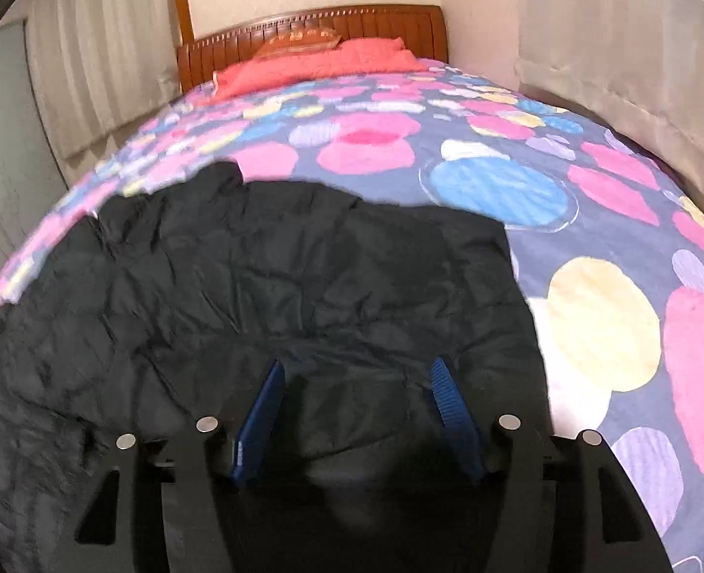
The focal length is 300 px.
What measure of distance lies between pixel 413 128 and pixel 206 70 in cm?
151.3

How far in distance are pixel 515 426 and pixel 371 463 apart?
62 mm

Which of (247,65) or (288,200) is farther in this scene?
(247,65)

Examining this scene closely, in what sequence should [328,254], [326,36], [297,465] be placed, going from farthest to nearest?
[326,36] > [328,254] > [297,465]

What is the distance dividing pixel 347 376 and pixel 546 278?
14.2cm

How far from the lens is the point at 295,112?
0.525 m

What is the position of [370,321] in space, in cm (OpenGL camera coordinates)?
(0.9, -1.7, -14.6)

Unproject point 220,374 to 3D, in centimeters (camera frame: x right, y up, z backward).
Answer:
(-6.7, -4.4, -13.7)

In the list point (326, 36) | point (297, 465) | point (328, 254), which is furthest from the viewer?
point (326, 36)

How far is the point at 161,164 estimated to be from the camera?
456 millimetres

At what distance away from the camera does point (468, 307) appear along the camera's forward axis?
0.138m

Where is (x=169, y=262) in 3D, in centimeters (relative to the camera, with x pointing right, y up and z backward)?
(-13.7, 1.8, -19.3)

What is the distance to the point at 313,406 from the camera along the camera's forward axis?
0.399 ft

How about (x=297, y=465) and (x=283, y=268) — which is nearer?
(x=297, y=465)

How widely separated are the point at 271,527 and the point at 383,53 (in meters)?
1.346

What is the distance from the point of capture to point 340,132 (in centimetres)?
38.4

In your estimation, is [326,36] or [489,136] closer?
[489,136]

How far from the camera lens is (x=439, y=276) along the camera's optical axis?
150 mm

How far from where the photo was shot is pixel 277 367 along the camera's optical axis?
104 millimetres

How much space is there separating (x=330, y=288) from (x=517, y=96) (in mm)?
831

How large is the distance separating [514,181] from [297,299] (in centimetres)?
24.4

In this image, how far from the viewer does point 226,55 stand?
112.7 centimetres

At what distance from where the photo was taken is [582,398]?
0.112 m
